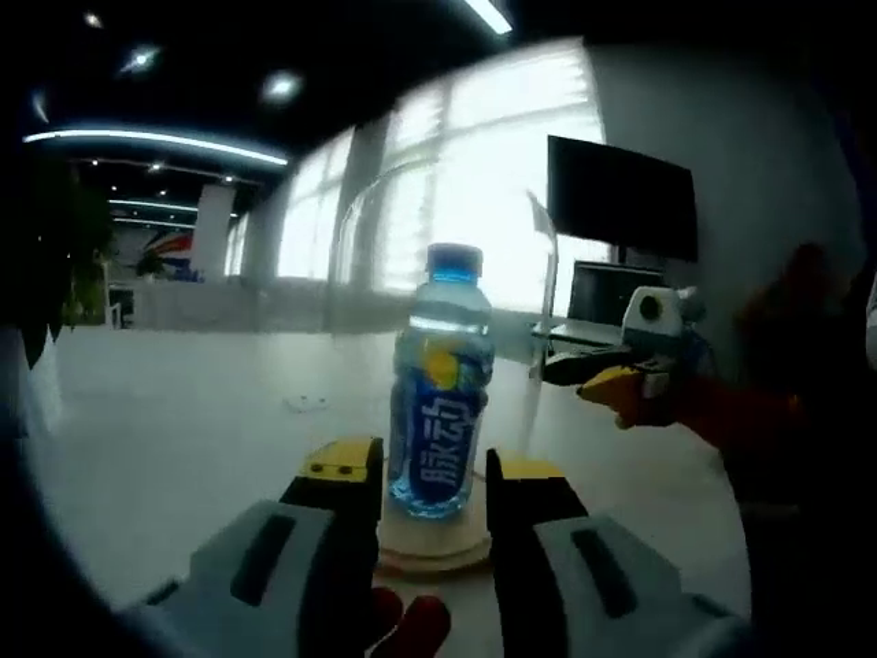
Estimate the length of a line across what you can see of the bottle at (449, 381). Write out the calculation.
Physical size ≈ 5.8 cm
Opposite edges: (396, 377), (486, 385)
Size in the image = sqrt((486 - 396)^2 + (385 - 377)^2) = 90 px
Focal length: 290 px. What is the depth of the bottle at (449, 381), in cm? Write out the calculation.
Depth = focal length * physical size / size in the image = 290 * 5.8 / 90 = 18.7 cm
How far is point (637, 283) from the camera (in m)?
0.883
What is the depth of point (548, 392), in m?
0.657
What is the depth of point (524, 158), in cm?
137.6
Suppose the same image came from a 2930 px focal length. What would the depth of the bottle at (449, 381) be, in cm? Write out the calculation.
Depth = focal length * physical size / size in the image = 2930 * 5.8 / 90 = 188.8 cm
